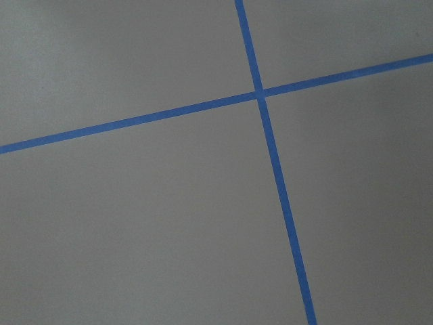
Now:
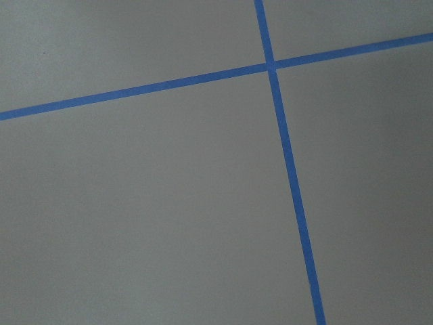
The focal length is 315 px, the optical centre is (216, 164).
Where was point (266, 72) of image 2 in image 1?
[255, 100]
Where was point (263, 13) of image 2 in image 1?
[251, 43]
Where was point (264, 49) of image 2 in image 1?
[254, 78]
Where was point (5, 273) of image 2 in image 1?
[6, 303]
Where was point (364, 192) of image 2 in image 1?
[355, 215]
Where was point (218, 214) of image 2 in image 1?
[213, 240]
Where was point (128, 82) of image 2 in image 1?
[124, 114]
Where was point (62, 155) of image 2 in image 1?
[61, 186]
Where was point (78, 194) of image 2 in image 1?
[77, 224]
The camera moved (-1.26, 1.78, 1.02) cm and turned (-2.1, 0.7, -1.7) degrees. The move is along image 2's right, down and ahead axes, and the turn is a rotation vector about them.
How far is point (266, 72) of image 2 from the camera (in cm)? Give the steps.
Same point in image 1: (255, 100)
Lens distortion: small
With the camera's turn undone = (255, 100) rotated by (2.1, -0.7, 1.7) degrees = (253, 89)
Parallax in y = 89 − 72 = 17 px
Pixels from centre = 89 − 164 = -75 px
Depth = (focal length × move down − pixels from centre × move ahead) / parallax = (315 × 1.78 − (-75) × 1.02) / 17 = (560.7 − (-76.5)) / 17 = 637.2 / 17 = 37.5 cm
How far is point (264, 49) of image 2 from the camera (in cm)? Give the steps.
Same point in image 1: (254, 78)
Lens distortion: small
With the camera's turn undone = (254, 78) rotated by (2.1, -0.7, 1.7) degrees = (253, 67)
Parallax in y = 67 − 49 = 18 px
Pixels from centre = 67 − 164 = -97 px
Depth = (focal length × move down − pixels from centre × move ahead) / parallax = (315 × 1.78 − (-97) × 1.02) / 18 = (560.7 − (-98.94)) / 18 = 659.64 / 18 = 36.6 cm
